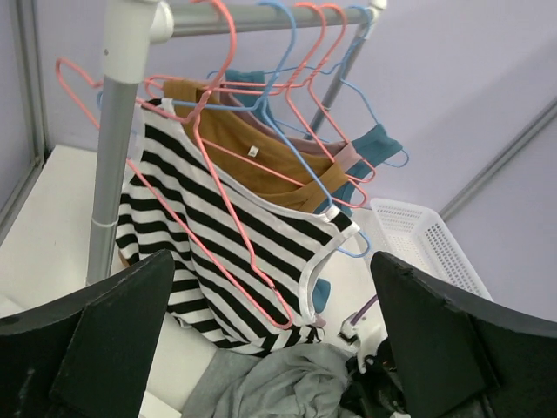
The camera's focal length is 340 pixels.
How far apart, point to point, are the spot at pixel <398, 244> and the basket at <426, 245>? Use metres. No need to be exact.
It comes to 0.09 metres.
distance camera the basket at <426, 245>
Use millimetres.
It's about 1043 millimetres away.
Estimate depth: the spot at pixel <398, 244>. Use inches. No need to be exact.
41 inches, roughly.
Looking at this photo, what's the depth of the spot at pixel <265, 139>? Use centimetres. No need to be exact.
Roughly 47 centimetres from the viewpoint.
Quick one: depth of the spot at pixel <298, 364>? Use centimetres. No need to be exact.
63 centimetres, roughly.
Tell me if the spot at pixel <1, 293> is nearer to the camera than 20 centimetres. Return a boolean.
false
